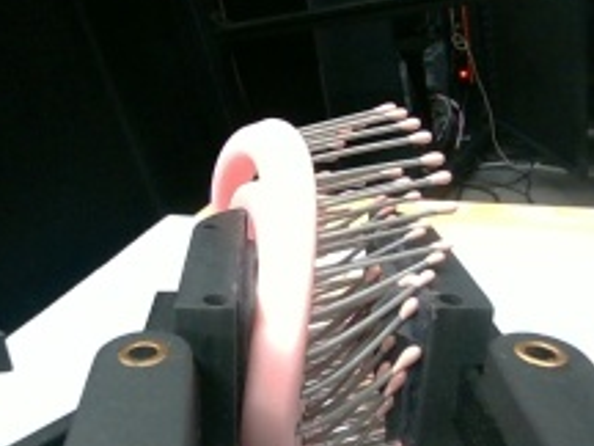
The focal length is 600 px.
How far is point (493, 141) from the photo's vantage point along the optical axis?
2112mm

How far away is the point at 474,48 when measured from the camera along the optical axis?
2.047 m

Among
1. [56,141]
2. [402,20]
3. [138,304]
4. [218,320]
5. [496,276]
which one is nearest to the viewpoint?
[218,320]

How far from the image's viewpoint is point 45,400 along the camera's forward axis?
44.7 cm

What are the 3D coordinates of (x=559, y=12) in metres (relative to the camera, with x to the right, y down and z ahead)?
(0.681, -0.547, 1.616)

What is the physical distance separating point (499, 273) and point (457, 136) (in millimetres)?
1655

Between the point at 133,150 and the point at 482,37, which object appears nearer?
the point at 133,150

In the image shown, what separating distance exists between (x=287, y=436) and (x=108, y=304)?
50.8cm

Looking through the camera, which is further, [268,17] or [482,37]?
[482,37]

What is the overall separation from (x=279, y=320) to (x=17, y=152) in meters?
1.324

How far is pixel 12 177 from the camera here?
48.87 inches

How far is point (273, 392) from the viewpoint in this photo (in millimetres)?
79

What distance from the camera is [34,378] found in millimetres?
476

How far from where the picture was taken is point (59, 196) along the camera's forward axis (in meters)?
1.339

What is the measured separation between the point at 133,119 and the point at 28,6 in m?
0.352

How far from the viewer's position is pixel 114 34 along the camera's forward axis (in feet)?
4.684

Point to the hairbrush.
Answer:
(284,370)

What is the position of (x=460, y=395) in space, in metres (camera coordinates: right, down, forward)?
(0.022, 0.023, 0.081)
